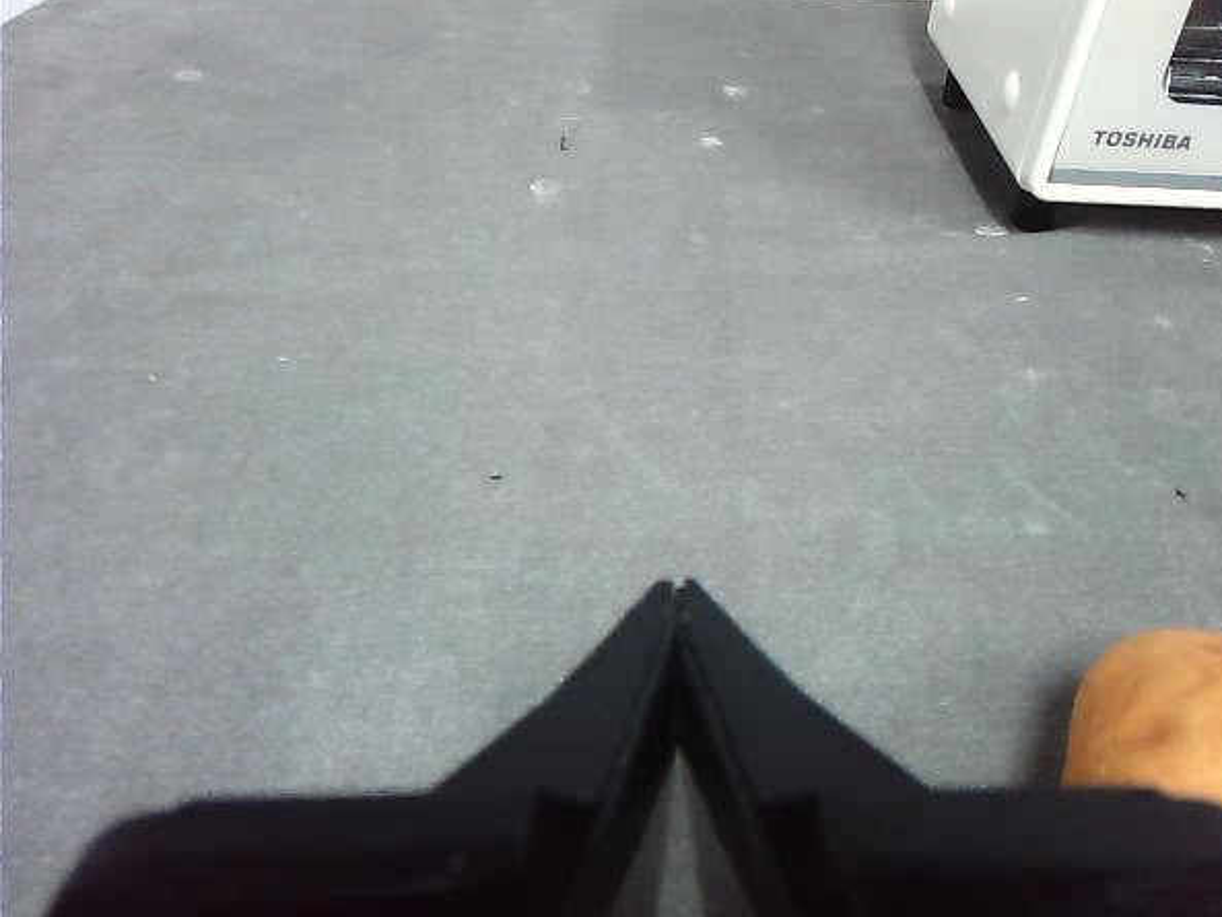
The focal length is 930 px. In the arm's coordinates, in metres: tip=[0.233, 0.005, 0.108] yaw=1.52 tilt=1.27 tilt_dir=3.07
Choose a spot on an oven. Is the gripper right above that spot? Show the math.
Oven: pixel (1124, 52)
Spot straight below the gripper: below the picture
Offset right in the picture ≈ 0.171 m
Offset up in the picture ≈ 0.295 m
Picture right, in the arm's axes = (cos(yaw), sin(yaw)) = (cos(1.52), sin(1.52)) = (0.051, 0.999)
Picture up, in the arm's axes = (-sin(yaw), cos(yaw)) = (-0.999, 0.051)
Move = offset right × picture right + offset up × picture up = 0.171 × (0.051, 0.999) + 0.295 × (-0.999, 0.051) = (-0.286, 0.186) m
Goal = tip + move = (0.233, 0.005) + (-0.286, 0.186) = (-0.053, 0.191) m
Length of the move = √((-0.286)² + 0.186²) = 0.341 m
Lined up (within 0.02 m)? 0.341 ≥ 0.02, so no
